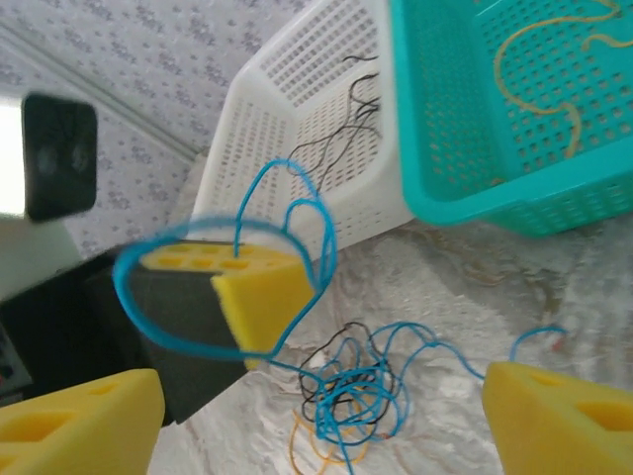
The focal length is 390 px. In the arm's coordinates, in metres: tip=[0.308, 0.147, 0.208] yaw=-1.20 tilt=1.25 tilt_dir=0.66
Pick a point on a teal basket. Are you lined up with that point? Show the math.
Teal basket: at (482, 158)
Going straight down, the gripper lands at: (566, 474)
Offset right in the image ≈ 0.033 m, ignoring height (the point only appears left of the landing spot because of the viewpoint)
Offset up in the image ≈ 0.198 m
Image right, in the arm's axes = (cos(yaw), sin(yaw)) = (cos(-1.20), sin(-1.20)) = (0.362, -0.932)
Image up, in the arm's axes = (-sin(yaw), cos(yaw)) = (0.932, 0.362)
Move = offset right × image right + offset up × image up = 0.033 × (0.362, -0.932) + 0.198 × (0.932, 0.362) = (0.196, 0.041) m
Goal = tip + move = (0.308, 0.147) + (0.196, 0.041) = (0.504, 0.188) m
Distance to move = √(0.196² + 0.041²) = 0.200 m
Lined up (within 0.02 m)? 0.200 ≥ 0.02, so no
